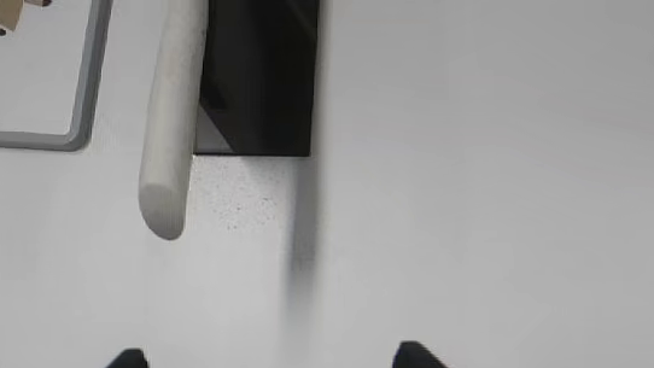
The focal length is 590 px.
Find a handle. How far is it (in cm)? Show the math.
Position in the image: (169, 145)
Edges: (148, 114), (196, 120)
Apparent size = sqrt((196 - 148)^2 + (120 - 114)^2) = 48 px
Physical size ≈ 2.0 cm
Depth = focal length * physical size / apparent size = 590 * 2.0 / 48 = 24.6 cm
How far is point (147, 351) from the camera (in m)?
0.385
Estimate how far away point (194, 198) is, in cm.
39.4
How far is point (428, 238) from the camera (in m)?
0.363
